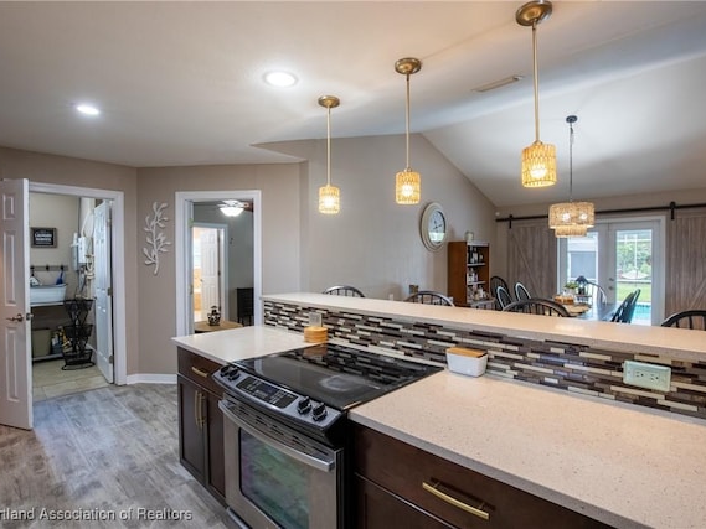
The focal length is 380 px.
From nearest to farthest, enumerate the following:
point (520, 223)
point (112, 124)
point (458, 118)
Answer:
point (112, 124) < point (458, 118) < point (520, 223)

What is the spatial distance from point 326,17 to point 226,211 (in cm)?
448

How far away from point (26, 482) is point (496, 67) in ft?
12.6

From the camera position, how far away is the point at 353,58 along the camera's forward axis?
2040 millimetres

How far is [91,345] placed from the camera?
5356 millimetres

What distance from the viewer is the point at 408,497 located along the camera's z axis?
1118 mm

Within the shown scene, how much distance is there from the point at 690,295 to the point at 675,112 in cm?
277

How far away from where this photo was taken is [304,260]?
3906mm

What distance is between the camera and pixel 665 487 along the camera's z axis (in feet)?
2.72

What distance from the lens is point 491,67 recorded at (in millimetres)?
2245

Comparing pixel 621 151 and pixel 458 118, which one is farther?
pixel 621 151

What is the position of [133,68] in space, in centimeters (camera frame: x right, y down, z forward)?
(-119, -106, 209)

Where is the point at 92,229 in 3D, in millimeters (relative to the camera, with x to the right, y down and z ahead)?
(-3298, -440, 4913)

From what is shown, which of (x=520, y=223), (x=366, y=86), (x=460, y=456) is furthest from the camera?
(x=520, y=223)

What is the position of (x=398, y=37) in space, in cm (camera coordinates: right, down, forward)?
(22, -110, 184)

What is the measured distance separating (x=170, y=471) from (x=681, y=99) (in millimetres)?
5754

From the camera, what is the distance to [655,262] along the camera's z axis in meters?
5.61

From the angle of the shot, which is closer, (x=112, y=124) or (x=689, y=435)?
(x=689, y=435)

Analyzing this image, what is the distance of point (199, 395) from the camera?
2117 mm

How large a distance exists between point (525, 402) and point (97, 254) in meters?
4.80

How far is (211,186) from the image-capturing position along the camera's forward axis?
4.14m

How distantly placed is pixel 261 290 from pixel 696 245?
5.97 metres
